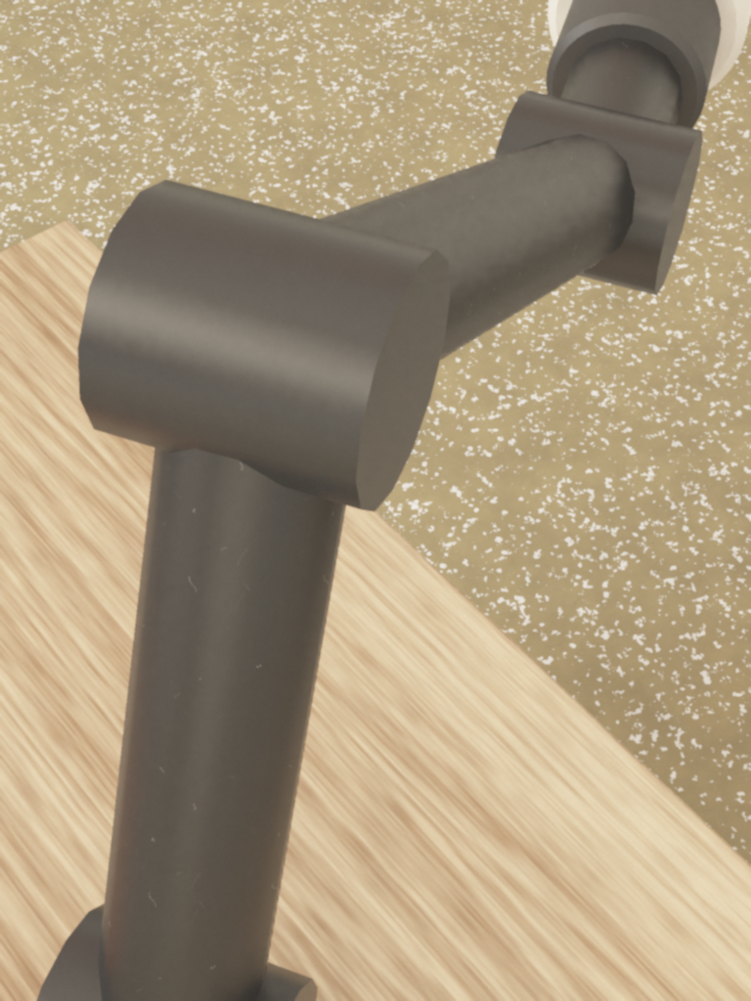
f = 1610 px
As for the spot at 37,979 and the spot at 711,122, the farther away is the spot at 711,122.
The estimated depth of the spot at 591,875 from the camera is 0.57 metres.
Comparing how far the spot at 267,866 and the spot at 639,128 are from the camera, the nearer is the spot at 267,866.
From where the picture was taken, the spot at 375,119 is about 1.92 metres away.
